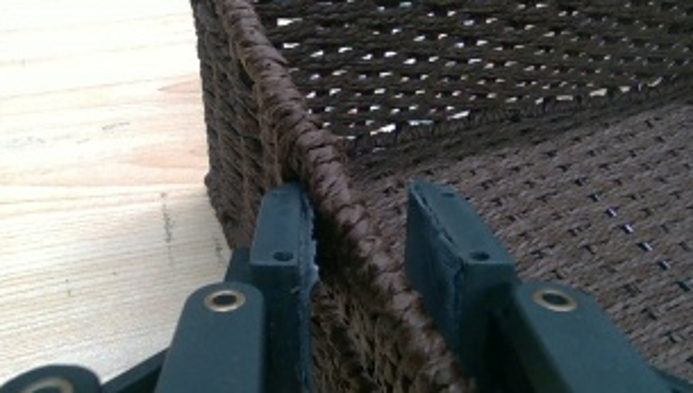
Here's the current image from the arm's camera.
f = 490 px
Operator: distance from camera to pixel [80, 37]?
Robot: 30.4 cm.
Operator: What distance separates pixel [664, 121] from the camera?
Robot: 31.6 cm.
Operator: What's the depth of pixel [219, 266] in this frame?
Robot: 21.3 cm.
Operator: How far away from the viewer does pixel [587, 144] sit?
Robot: 29.4 cm.
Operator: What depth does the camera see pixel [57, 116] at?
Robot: 25.6 cm.
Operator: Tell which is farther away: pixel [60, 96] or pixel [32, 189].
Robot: Pixel [60, 96].
